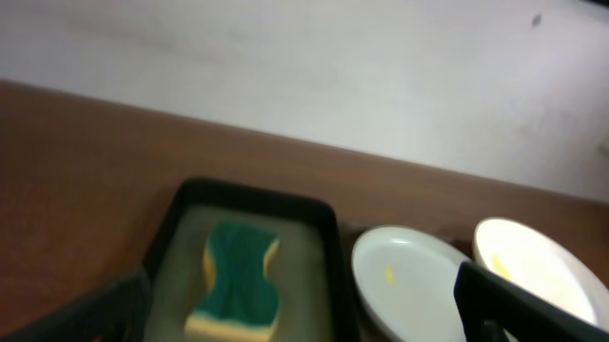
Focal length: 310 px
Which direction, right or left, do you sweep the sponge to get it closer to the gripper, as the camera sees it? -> Right
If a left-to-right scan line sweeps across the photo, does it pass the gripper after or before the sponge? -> After
